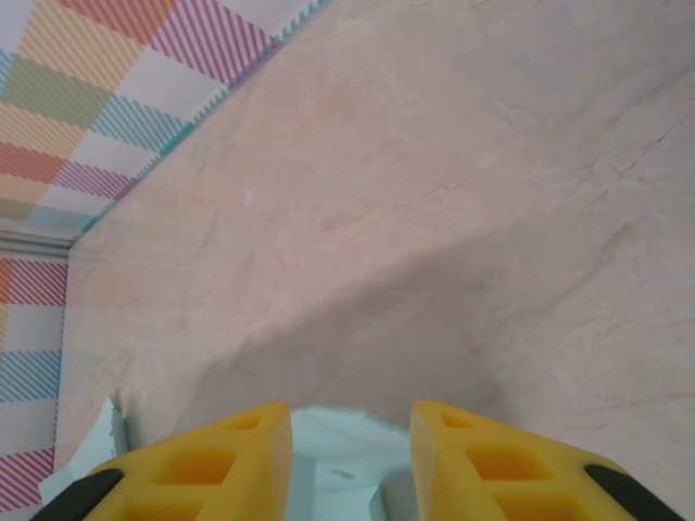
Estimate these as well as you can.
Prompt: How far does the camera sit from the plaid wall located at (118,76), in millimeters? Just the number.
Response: 443

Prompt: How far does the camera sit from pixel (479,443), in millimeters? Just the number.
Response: 70

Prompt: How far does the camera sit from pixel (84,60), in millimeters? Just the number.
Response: 418

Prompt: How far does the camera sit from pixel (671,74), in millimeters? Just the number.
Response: 177

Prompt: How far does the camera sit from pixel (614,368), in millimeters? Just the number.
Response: 179

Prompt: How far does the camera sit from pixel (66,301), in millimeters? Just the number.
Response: 778

